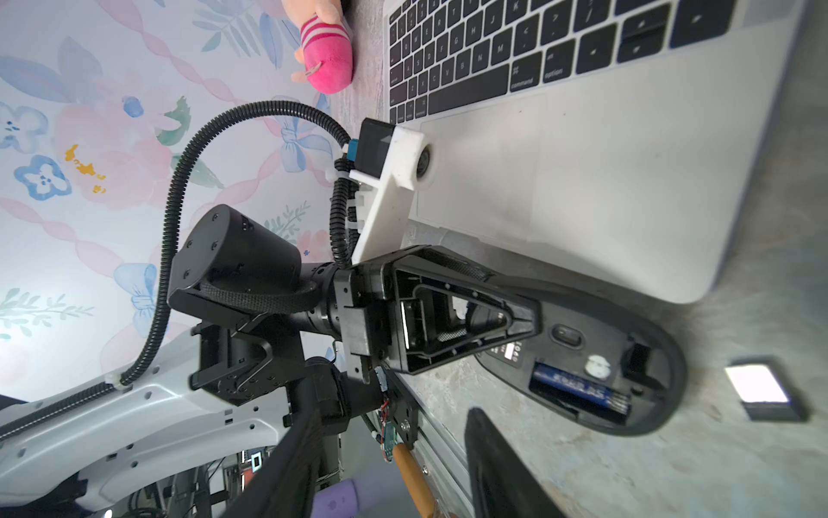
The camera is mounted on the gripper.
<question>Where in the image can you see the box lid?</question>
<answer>No box lid visible.</answer>
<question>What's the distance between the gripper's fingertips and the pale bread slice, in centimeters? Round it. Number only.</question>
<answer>Not visible.</answer>
